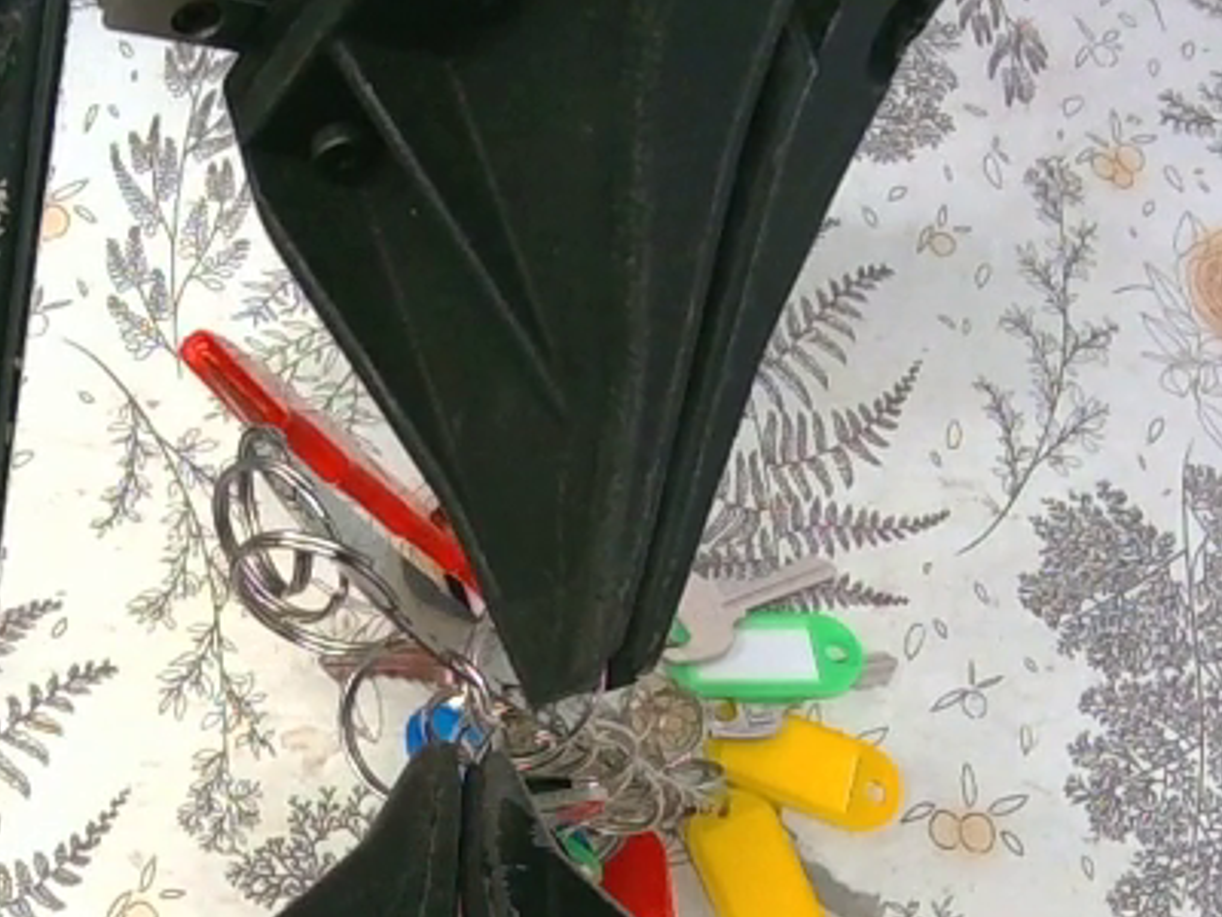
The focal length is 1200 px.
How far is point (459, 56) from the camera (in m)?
0.131
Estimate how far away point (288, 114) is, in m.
0.138
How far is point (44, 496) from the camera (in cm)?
27.7
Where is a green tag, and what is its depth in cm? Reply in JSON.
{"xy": [786, 655], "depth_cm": 28.4}
